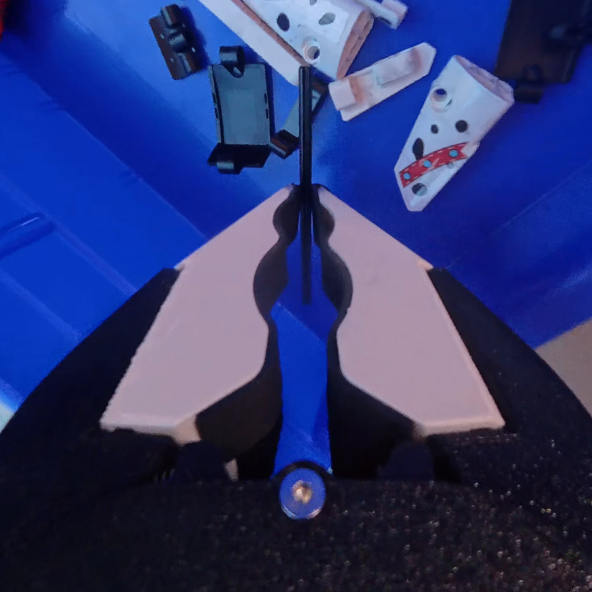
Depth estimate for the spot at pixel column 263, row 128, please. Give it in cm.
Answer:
about 16.0 centimetres
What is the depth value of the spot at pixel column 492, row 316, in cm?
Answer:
about 8.4 centimetres
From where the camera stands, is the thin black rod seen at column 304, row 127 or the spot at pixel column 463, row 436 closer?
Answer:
the spot at pixel column 463, row 436
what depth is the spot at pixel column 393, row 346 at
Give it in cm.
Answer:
about 7.9 centimetres
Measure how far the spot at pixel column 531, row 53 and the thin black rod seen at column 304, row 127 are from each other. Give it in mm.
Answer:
about 78 millimetres
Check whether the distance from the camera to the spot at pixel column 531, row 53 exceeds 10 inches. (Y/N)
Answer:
N
